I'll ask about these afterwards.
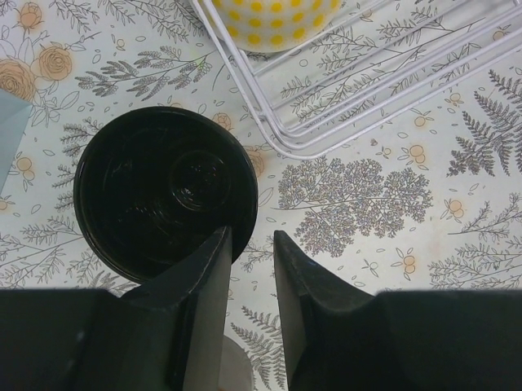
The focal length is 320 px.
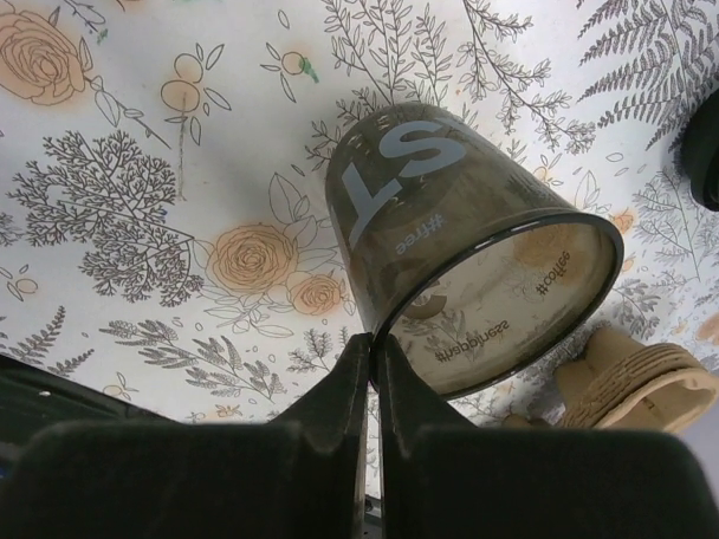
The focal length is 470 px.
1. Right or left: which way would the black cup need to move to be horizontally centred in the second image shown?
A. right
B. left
B
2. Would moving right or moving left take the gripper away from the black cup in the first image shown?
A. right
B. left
A
